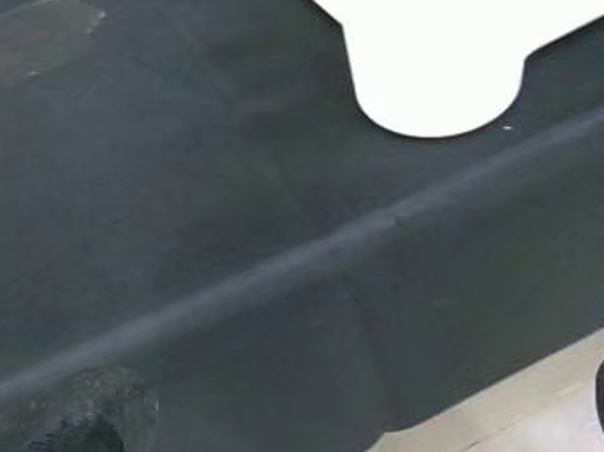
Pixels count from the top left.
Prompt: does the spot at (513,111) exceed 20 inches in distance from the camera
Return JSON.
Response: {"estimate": false}

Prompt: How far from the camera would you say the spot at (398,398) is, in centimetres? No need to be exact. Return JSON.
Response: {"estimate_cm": 30}

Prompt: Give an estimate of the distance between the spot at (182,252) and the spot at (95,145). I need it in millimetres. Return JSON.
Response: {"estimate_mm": 85}

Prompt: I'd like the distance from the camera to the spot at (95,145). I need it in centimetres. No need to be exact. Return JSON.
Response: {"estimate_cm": 33}

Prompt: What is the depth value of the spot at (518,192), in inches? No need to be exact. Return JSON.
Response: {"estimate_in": 11}

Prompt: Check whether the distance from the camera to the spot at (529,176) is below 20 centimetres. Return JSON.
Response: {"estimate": false}

